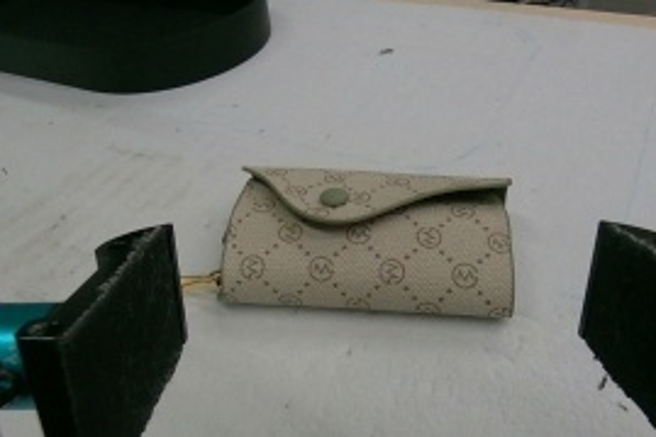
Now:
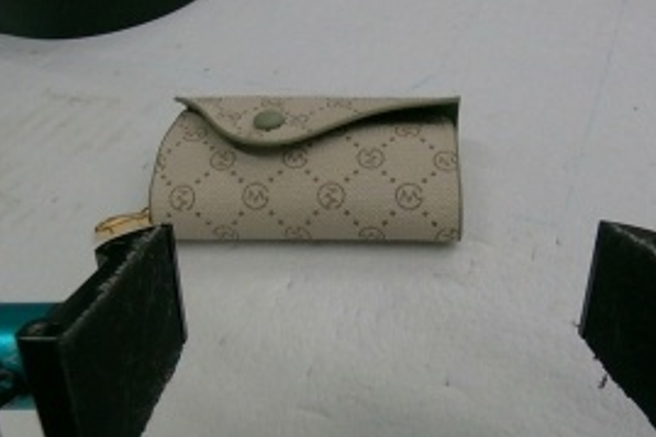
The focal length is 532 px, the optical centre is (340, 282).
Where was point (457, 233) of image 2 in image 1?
[508, 311]
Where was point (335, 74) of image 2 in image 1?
[384, 141]
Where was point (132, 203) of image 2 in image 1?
[198, 264]
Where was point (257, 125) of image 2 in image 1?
[323, 202]
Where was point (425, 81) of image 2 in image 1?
[470, 152]
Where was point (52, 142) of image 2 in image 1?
[119, 198]
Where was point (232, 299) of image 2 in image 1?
[296, 363]
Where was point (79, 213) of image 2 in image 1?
hidden
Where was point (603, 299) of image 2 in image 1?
on the gripper
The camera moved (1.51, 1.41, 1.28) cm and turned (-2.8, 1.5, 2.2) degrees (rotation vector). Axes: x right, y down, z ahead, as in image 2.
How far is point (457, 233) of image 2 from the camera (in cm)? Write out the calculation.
Same point in image 1: (508, 311)
Lens distortion: small
With the camera's turn undone = (508, 311) rotated by (2.8, -1.5, -2.2) degrees = (493, 279)
Parallax in y = 279 - 233 = 46 px
Pixels from centre = 279 - 282 = -3 px
Depth = (focal length · move down - pixels from centre · move ahead) / parallax = (532 · 1.41 - (-3) · 1.28) / 46 = (750.12 - (-3.84)) / 46 = 753.96 / 46 = 16.4 cm
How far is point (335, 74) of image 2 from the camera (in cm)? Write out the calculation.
Same point in image 1: (384, 141)
Lens distortion: small
With the camera's turn undone = (384, 141) rotated by (2.8, -1.5, -2.2) degrees = (365, 112)
Parallax in y = 112 - 74 = 38 px
Pixels from centre = 112 - 282 = -170 px
Depth = (focal length · move down - pixels from centre · move ahead) / parallax = (532 · 1.41 - (-170) · 1.28) / 38 = (750.12 - (-217.6)) / 38 = 967.72 / 38 = 25.5 cm
